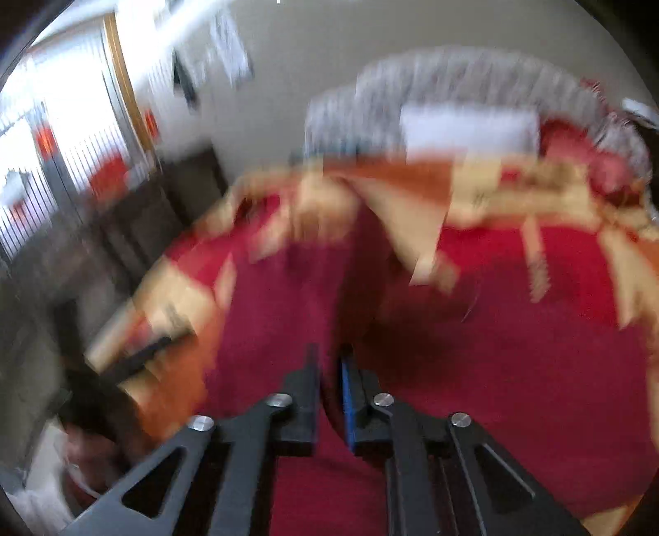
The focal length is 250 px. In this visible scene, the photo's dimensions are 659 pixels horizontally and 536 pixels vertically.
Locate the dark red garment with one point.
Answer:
(288, 305)

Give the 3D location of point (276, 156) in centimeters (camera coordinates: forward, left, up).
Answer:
(128.6, 27.5, 72.6)

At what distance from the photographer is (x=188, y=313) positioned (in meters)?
0.305

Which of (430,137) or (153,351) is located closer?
(153,351)

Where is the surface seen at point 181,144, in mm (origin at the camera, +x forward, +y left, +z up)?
(1505, 1115, 1085)

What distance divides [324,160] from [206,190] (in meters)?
1.549

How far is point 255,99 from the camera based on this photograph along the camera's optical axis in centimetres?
106.9

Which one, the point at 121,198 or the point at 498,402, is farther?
the point at 121,198

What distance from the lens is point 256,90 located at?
1.031 meters

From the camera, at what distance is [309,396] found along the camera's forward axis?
8.7 cm

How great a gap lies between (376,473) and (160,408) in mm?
238

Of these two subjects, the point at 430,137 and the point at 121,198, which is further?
the point at 121,198

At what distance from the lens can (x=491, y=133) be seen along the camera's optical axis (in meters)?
0.443

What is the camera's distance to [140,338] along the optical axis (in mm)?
302

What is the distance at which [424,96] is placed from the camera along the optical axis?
55.4 cm

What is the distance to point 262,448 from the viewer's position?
0.057m

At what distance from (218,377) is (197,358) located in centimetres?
6.8

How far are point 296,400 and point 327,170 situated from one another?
422mm
